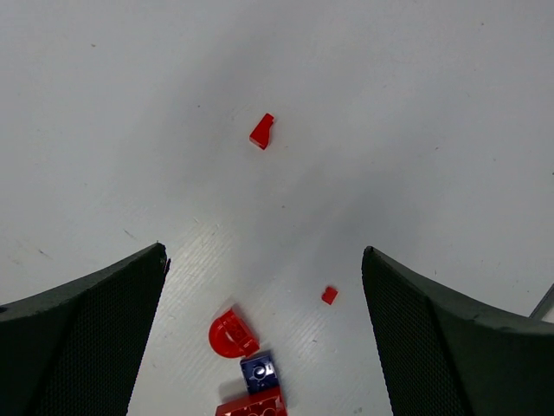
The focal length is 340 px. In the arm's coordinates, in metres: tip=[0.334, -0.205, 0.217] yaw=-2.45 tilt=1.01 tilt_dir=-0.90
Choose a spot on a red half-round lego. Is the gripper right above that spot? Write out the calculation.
Red half-round lego: at (230, 334)
Where the gripper would land: (263, 252)
Error right in the image ≈ -0.030 m
Error up in the image ≈ -0.080 m
Image right, in the arm's axes = (cos(yaw), sin(yaw)) = (cos(-2.45), sin(-2.45)) = (-0.770, -0.638)
Image up, in the arm's axes = (-sin(yaw), cos(yaw)) = (0.638, -0.770)
Move = error right · image right + error up · image up = -0.030 · (-0.770, -0.638) + (-0.080) · (0.638, -0.770) = (-0.028, 0.081) m
New position = tip + move = (0.334, -0.205) + (-0.028, 0.081) = (0.306, -0.124) m
Distance to move = √((-0.028)² + 0.081²) = 0.086 m
Lined up (within 0.02 m)? 0.086 ≥ 0.02, so no
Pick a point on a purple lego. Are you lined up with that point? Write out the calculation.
Purple lego: at (260, 373)
Where the gripper would land: (263, 252)
Error right in the image ≈ -0.001 m
Error up in the image ≈ -0.119 m
Image right, in the arm's axes = (cos(yaw), sin(yaw)) = (cos(-2.45), sin(-2.45)) = (-0.770, -0.638)
Image up, in the arm's axes = (-sin(yaw), cos(yaw)) = (0.638, -0.770)
Move = error right · image right + error up · image up = -0.001 · (-0.770, -0.638) + (-0.119) · (0.638, -0.770) = (-0.075, 0.092) m
New position = tip + move = (0.334, -0.205) + (-0.075, 0.092) = (0.259, -0.113) m
Distance to move = √((-0.075)² + 0.092²) = 0.119 m
Lined up (within 0.02 m)? 0.119 ≥ 0.02, so no
